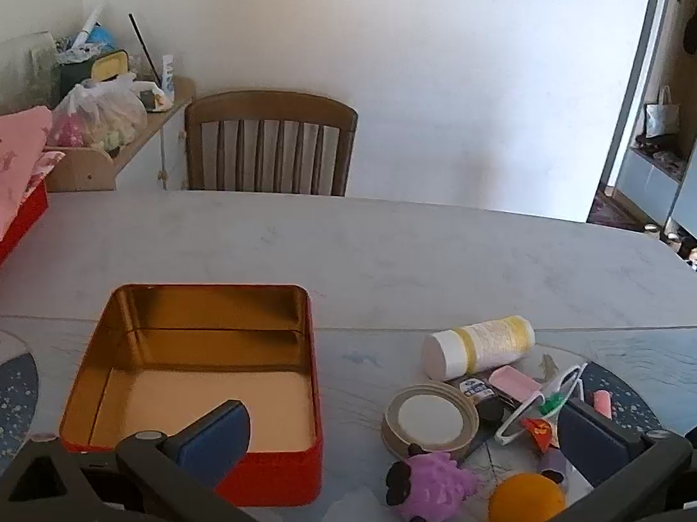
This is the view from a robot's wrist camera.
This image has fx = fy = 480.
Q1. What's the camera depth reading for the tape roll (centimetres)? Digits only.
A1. 37.1

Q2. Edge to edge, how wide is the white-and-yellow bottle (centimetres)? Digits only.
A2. 4.3

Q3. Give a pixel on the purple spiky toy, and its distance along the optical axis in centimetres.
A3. x=433, y=488, 29.5 centimetres

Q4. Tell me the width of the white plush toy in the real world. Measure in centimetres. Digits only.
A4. not in the image

